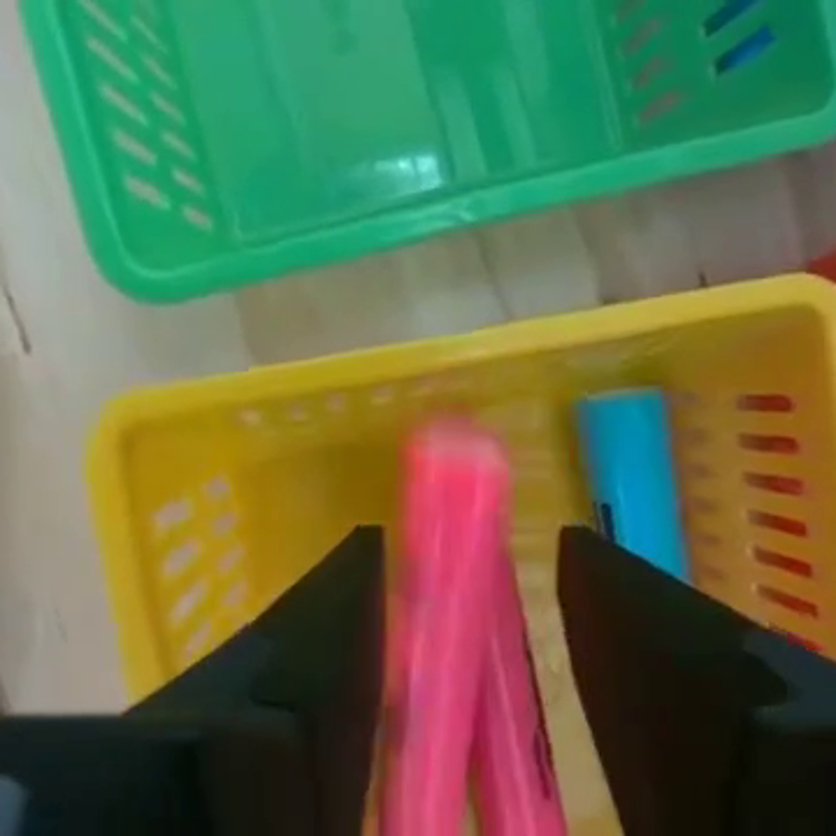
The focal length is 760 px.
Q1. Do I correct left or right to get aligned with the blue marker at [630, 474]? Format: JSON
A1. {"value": "right"}

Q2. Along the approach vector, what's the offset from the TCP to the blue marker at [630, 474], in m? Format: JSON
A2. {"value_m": 0.038}

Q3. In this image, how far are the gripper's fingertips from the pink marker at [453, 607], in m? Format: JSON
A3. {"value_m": 0.010}

